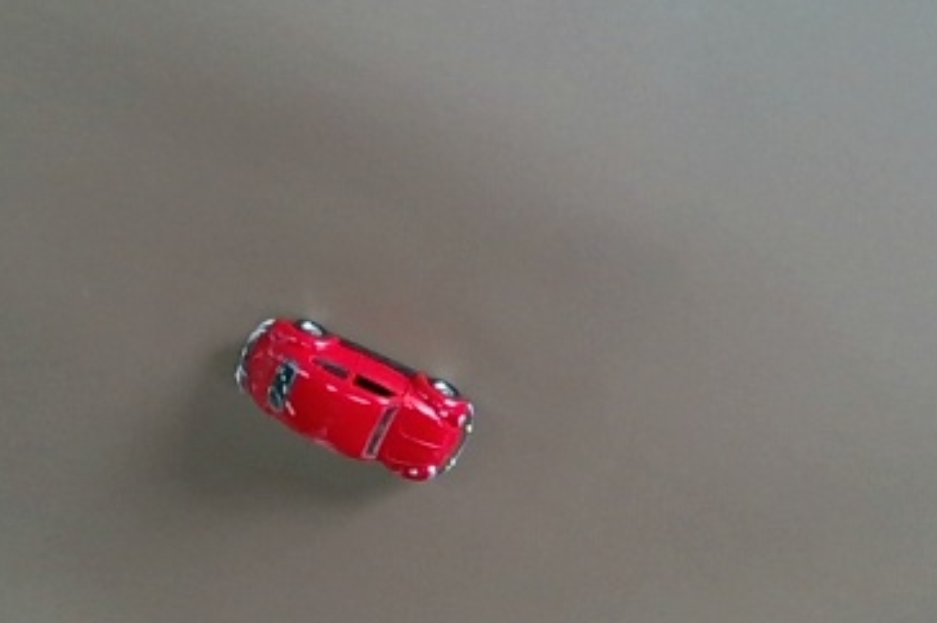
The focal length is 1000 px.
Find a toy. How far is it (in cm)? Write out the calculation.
Position in the image: (356, 397)
Endpoints: (242, 350), (460, 448)
Size in the image = sqrt((460 - 242)^2 + (448 - 350)^2) = 239 px
True size ≈ 11.2 cm
Distance = focal length * true size / size in the image = 1000 * 11.2 / 239 = 46.9 cm
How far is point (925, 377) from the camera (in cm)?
45.6
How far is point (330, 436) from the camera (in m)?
0.450
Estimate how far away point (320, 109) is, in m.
0.449
